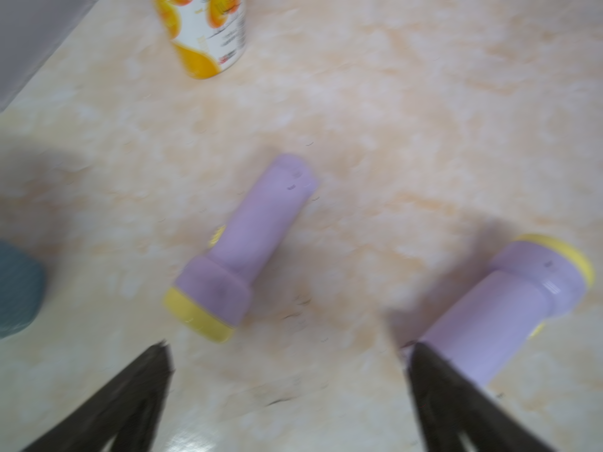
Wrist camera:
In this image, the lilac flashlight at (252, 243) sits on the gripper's left.
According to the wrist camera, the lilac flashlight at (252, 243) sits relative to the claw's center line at 0.3 centimeters up.
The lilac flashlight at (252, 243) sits 15.9 centimeters from the camera.
